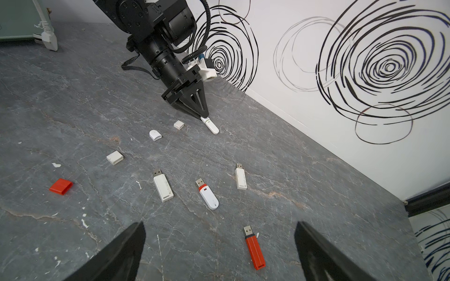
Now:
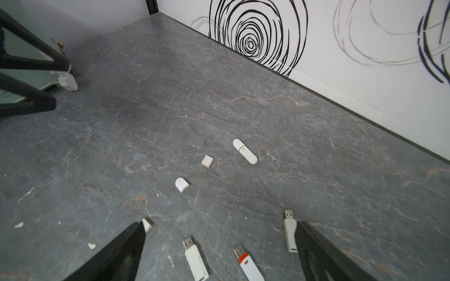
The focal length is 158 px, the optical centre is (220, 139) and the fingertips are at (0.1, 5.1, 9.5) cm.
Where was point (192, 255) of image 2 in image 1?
[160, 180]
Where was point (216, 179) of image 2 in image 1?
[185, 137]
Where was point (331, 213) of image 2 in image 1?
[268, 171]
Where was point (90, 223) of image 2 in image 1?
[57, 148]
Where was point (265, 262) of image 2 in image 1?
[219, 193]
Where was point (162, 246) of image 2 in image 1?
[131, 173]
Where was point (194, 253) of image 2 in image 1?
[162, 179]
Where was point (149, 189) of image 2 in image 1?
[123, 133]
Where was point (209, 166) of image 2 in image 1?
[180, 128]
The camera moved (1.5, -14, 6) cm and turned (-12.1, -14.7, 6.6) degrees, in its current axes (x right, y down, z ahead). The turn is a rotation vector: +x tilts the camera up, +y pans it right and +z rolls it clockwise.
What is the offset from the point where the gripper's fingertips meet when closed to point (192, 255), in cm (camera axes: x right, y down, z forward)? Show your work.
Same point in image 1: (160, 180)
Lens distortion: small
With the camera's turn undone = (160, 180) rotated by (12.1, 14.7, -6.6) degrees = (207, 148)
Parallax in y = 148 − 255 = -107 px
Pixels from centre = 148 − 139 = 9 px
Depth = (focal length × move down − pixels from centre × move ahead) ÷ parallax = (158 × (-14) − 9 × 6) ÷ (-107) = (-2212 − 54) ÷ (-107) = -2266 ÷ (-107) = 21.2 cm
Right of the camera ≈ -3.7 cm
Down from the camera ≈ 14.6 cm
From the fingertips = (right, down, depth) − fingertips = (-3.7, 14.6, 21.2) − (0.1, 5.1, 9.5) = (-3.8, 9.5, 11.7) cm
Is that point where the fingertips would close? no
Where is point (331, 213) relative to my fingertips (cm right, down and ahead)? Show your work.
Same point in image 1: (268, 171)
Lens distortion: small
With the camera's turn undone = (268, 171) rotated by (12.1, 14.7, -6.6) degrees = (318, 130)
Parallax in y = 130 − 213 = -83 px
Pixels from centre = 130 − 139 = -9 px
Depth = (focal length × move down − pixels from centre × move ahead) ÷ parallax = (158 × (-14) − (-9) × 6) ÷ (-83) = (-2212 − (-54)) ÷ (-83) = -2158 ÷ (-83) = 26.0 cm
Right of the camera ≈ 18.4 cm
Down from the camera ≈ 11.5 cm
From the fingertips = (right, down, depth) − fingertips = (18.4, 11.5, 26.0) − (0.1, 5.1, 9.5) = (18.3, 6.4, 16.5) cm
Is that point where the fingertips would close? no
